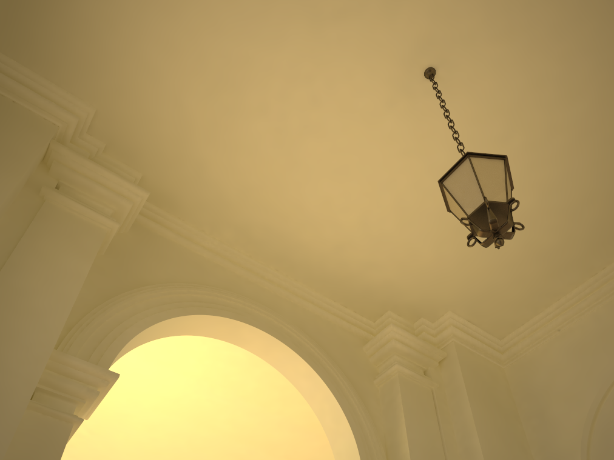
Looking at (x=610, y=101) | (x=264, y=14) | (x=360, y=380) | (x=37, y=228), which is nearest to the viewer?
(x=37, y=228)

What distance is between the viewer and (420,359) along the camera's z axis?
256 inches

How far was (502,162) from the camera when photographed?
3416 mm

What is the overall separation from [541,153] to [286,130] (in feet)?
8.47

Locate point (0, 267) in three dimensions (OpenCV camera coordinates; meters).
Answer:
(-2.31, 0.28, 4.03)

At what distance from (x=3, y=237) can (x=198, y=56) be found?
2273 mm

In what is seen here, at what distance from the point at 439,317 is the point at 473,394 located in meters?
1.15

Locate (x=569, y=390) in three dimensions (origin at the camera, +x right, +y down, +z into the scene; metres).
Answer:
(3.14, 1.90, 6.13)

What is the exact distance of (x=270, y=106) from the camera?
528 centimetres

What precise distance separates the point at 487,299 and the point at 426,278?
90 cm

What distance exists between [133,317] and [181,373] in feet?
11.0

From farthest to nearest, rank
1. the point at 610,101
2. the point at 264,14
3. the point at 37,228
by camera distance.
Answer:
the point at 610,101 > the point at 264,14 > the point at 37,228

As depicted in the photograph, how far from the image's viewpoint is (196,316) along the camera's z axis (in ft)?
17.2

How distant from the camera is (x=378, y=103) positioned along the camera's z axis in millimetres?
5263

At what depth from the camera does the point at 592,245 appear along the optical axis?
20.4 feet

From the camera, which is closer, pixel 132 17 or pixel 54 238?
pixel 54 238

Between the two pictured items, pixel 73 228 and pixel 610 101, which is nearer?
pixel 73 228

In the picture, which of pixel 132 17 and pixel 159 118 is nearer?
pixel 132 17

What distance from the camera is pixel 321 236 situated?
617 cm

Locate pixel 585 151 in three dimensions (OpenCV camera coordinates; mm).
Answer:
(2799, -773, 5535)

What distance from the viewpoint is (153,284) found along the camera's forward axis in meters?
5.29

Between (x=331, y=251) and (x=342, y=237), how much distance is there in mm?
236

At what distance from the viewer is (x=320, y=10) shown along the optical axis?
4804 mm
